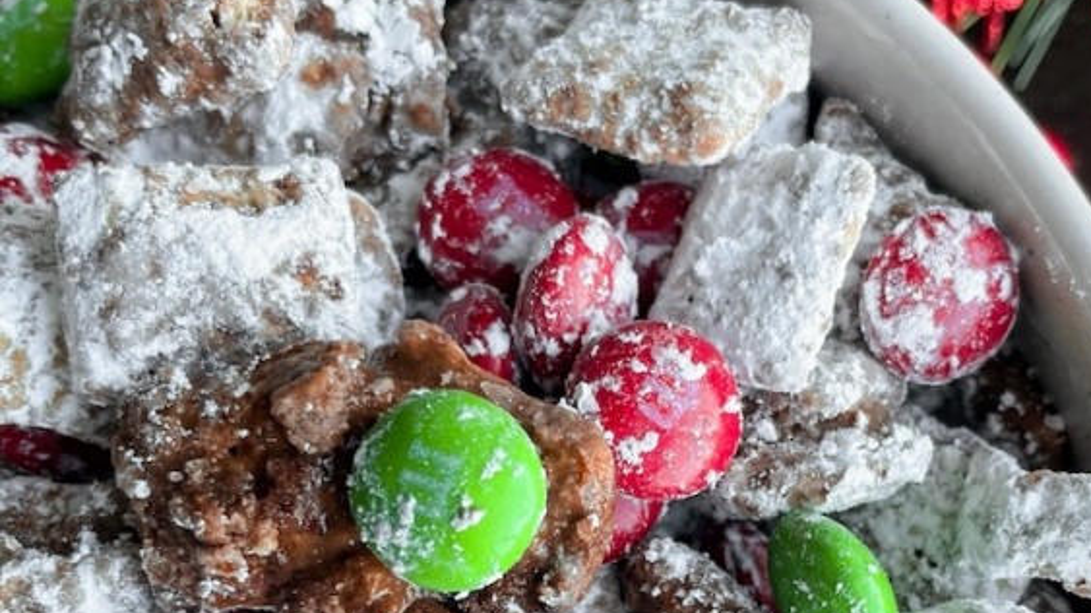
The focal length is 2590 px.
Prompt: how wide the green candy at (448,491) is (m)?
Response: 0.014 metres.

Prompt: How far into the scene is the green candy at (448,491), counting from the camera (m)?
Response: 0.171 metres.

